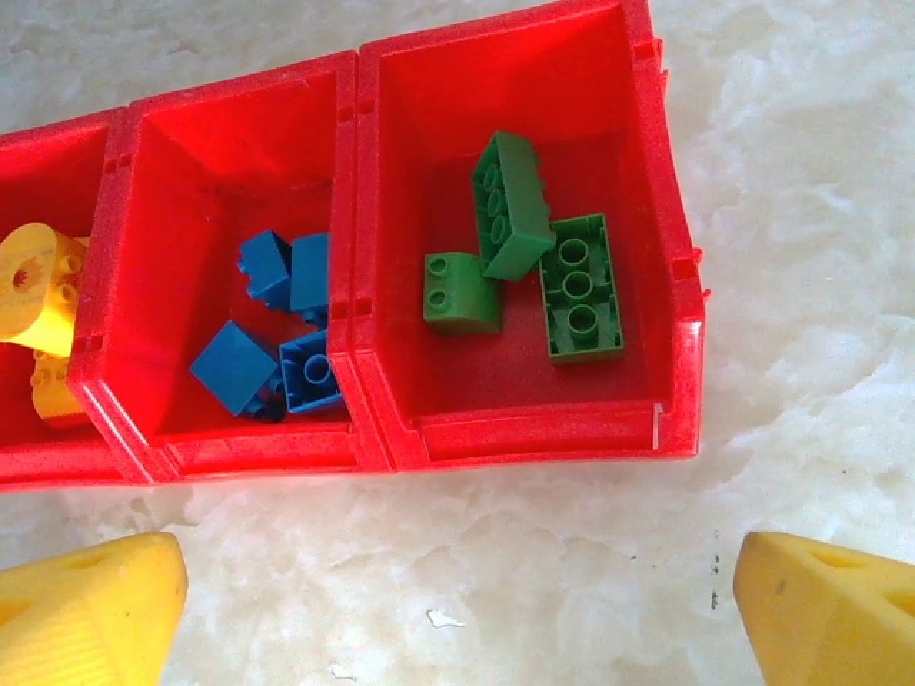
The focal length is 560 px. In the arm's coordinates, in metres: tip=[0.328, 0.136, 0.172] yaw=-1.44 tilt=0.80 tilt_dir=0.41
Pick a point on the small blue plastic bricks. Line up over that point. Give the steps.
Small blue plastic bricks: pixel (288, 363)
Where the gripper would land: (562, 539)
Gap right in the image ≈ -0.112 m
Gap up in the image ≈ 0.076 m
Image right, in the arm's axes = (cos(yaw), sin(yaw)) = (cos(-1.44), sin(-1.44)) = (0.130, -0.991)
Image up, in the arm's axes = (-sin(yaw), cos(yaw)) = (0.991, 0.130)
Move = gap right × image right + gap up × image up = -0.112 × (0.130, -0.991) + 0.076 × (0.991, 0.130) = (0.061, 0.121) m
Target = tip + move = (0.328, 0.136) + (0.061, 0.121) = (0.389, 0.257) m
Distance to move = √(0.061² + 0.121²) = 0.136 m
Lined up before moving (within 0.02 m)? 0.136 ≥ 0.02, so no
